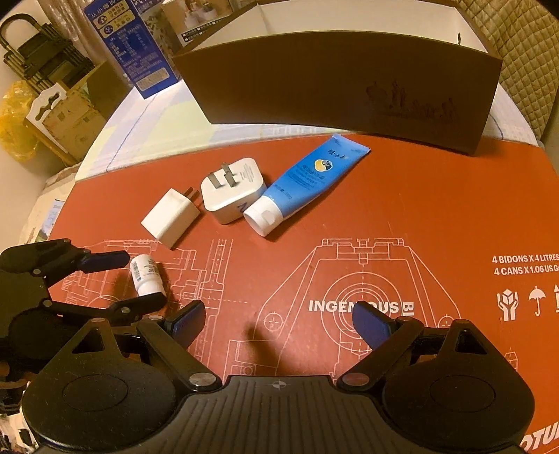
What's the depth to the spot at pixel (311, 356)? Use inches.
Looks like 6.8 inches.
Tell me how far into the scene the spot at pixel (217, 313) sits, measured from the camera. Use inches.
About 8.1 inches from the camera.
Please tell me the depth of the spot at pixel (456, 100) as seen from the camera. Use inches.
6.4 inches or so.
